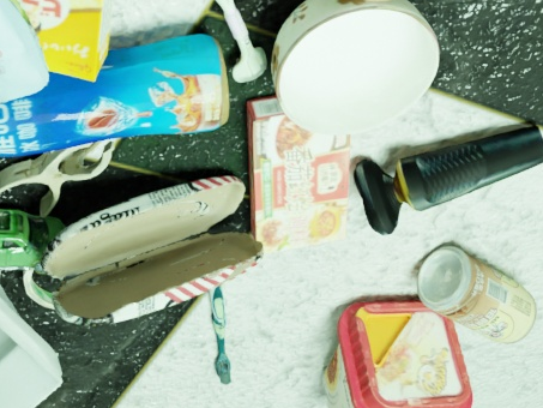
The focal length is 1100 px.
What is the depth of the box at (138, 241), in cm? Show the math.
Opposite edges: (51, 305), (253, 238)
True size ≈ 15.5 cm
Size in the image = √((253 - 51)² + (305 - 238)²) = 213 px
Depth = focal length × true size / size in the image = 1100 × 15.5 / 213 = 80.0 cm
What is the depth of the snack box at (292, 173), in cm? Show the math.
Opposite edges: (272, 96), (272, 252)
True size ≈ 11.9 cm
Size in the image = 252 - 96 = 156 px
Depth = focal length × true size / size in the image = 1100 × 11.9 / 156 = 83.9 cm
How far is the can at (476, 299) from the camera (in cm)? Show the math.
Opposite edges: (421, 262), (531, 328)
True size ≈ 11.6 cm
Size in the image = √((531 - 421)² + (328 - 262)²) = 128 px
Depth = focal length × true size / size in the image = 1100 × 11.6 / 128 = 99.7 cm
